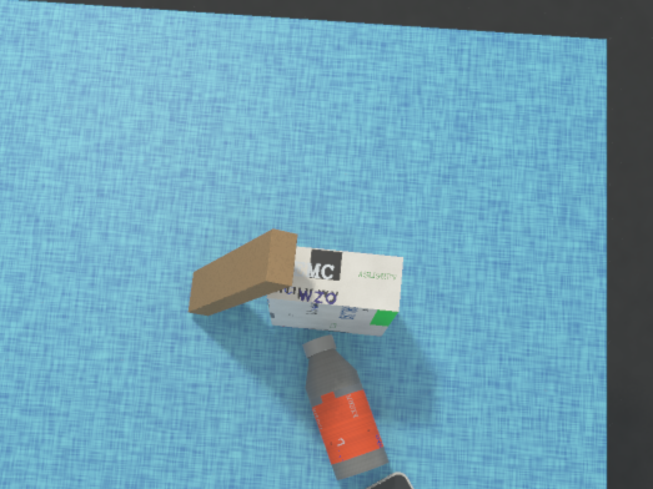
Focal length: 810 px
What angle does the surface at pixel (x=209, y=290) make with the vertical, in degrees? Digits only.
24
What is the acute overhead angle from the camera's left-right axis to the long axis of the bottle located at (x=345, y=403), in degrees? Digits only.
71
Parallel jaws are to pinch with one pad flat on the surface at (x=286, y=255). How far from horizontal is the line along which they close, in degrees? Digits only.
66
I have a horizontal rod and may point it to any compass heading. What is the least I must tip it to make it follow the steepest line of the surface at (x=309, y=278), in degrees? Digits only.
0
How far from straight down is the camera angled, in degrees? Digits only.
15
